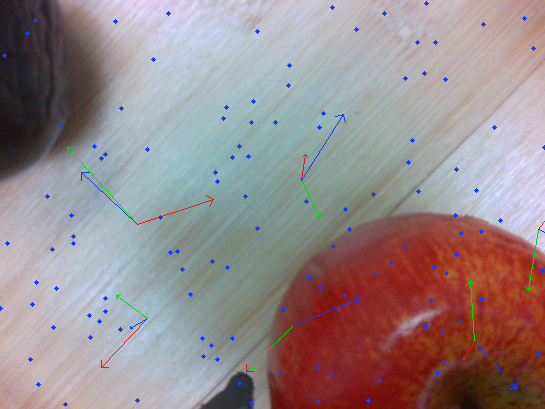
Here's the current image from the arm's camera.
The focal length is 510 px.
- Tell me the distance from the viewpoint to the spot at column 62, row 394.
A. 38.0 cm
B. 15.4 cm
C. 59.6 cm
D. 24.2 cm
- B. 15.4 cm
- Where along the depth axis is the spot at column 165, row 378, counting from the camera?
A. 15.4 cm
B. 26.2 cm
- A. 15.4 cm
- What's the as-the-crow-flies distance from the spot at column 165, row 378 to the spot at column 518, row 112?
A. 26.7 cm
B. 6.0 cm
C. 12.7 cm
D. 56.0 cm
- C. 12.7 cm
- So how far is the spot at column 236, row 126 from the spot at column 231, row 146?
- 0.6 cm
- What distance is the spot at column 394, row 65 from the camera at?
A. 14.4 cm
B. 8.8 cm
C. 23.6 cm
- A. 14.4 cm
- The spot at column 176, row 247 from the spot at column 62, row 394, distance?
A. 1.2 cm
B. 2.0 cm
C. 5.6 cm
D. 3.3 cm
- C. 5.6 cm
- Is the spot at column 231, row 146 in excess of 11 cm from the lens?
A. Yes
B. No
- A. Yes
